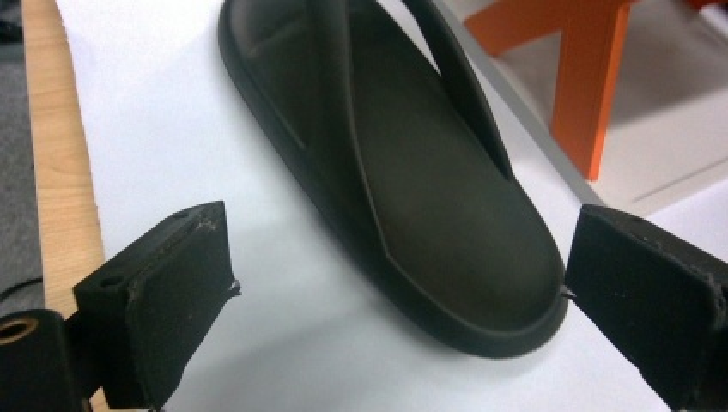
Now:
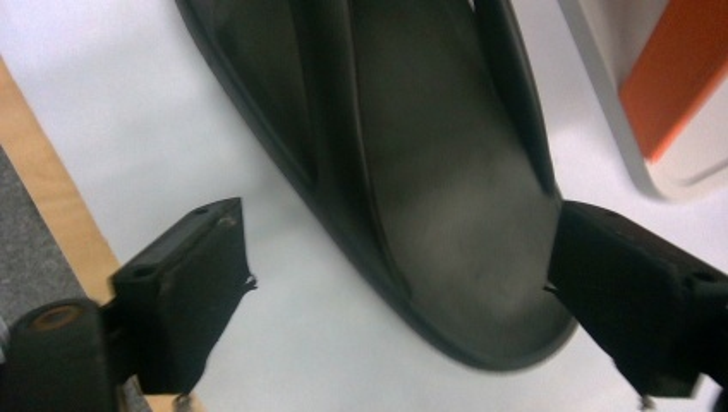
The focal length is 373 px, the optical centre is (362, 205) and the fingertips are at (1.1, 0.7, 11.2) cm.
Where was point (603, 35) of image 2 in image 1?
[530, 101]
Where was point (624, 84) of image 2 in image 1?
[552, 127]
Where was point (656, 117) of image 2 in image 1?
[581, 145]
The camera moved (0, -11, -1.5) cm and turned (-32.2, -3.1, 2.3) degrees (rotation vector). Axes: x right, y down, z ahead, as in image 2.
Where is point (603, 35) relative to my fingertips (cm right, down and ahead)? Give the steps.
Match in image 1: (530, 101)
Lens distortion: small
With the camera's turn undone = (530, 101) rotated by (32.2, 3.1, -2.3) degrees = (627, -230)
Shift in y = -230 - 35 = -265 px
Pixels from centre = -230 - 205 = -435 px
Depth = (focal length * move down - pixels from centre * move ahead) / shift = (373 * (-11) - (-435) * (-1.5)) / (-265) = (-4103 - 652.5) / (-265) = -4755.5 / (-265) = 17.9 cm
Right of the camera ≈ 11.7 cm
Down from the camera ≈ -8.3 cm
From the fingertips = (right, down, depth) - fingertips = (11.7, -8.3, 17.9) - (1.1, 0.7, 11.2) = (10.6, -9.0, 6.7) cm
Between the fingers? no
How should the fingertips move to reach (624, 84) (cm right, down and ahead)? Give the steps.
Match in image 1: (552, 127)
Lens distortion: small
With the camera's turn undone = (552, 127) rotated by (32.2, 3.1, -2.3) degrees = (648, -179)
Shift in y = -179 - 84 = -263 px
Pixels from centre = -179 - 205 = -384 px
Depth = (focal length * move down - pixels from centre * move ahead) / shift = (373 * (-11) - (-384) * (-1.5)) / (-263) = (-4103 - 576) / (-263) = -4679 / (-263) = 17.8 cm
Right of the camera ≈ 12.7 cm
Down from the camera ≈ -5.8 cm
From the fingertips = (right, down, depth) - fingertips = (12.7, -5.8, 17.8) - (1.1, 0.7, 11.2) = (11.6, -6.5, 6.6) cm
Between the fingers? no
